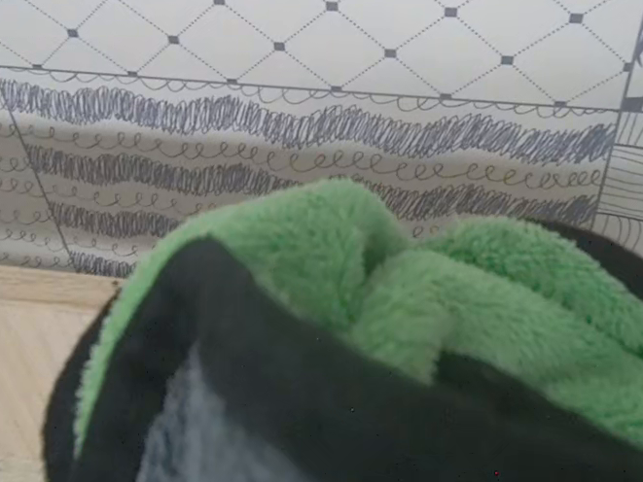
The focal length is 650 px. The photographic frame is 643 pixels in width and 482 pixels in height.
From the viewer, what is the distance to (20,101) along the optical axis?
0.462 metres

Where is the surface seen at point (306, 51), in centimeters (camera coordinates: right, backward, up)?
(-0.9, -38.6, 11.0)

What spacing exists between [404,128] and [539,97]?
8.6 cm

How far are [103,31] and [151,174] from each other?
0.112 metres

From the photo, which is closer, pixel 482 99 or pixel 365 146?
pixel 482 99

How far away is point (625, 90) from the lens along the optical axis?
363 millimetres

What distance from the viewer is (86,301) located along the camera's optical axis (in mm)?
187

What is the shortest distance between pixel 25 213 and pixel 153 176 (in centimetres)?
13.0

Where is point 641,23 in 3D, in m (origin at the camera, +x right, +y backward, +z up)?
(0.174, -0.332, 0.110)

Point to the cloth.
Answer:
[390,447]

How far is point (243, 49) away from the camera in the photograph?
0.394 metres

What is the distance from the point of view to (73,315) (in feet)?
0.615

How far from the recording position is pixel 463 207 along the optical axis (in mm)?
453

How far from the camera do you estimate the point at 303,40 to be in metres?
0.381

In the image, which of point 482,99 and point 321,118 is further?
point 321,118

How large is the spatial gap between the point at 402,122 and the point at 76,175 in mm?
256

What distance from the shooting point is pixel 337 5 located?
36.1 cm
